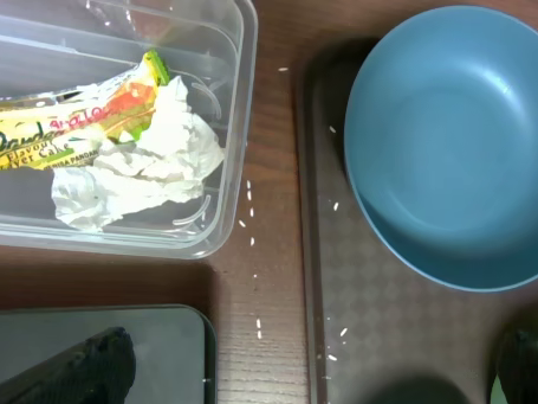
Is the brown tray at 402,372 less than 92 millimeters from the gripper's fingertips?
1: No
2: Yes
1: No
The white tissue at 148,172 is on the left or the right of the end effector?
1: left
2: right
1: left
I need to line up with the snack wrapper at 6,136. How far sideways?
1: right 179 millimeters
2: left 179 millimeters
2: left 179 millimeters
What's the remaining forward stroke to the snack wrapper at 6,136?
1: 146 millimeters
2: 61 millimeters
3: 94 millimeters
1: 146 millimeters
Quick one: in the hand's frame, is the snack wrapper at 6,136 up or down from the tool line, and how far?
Up 15 millimeters
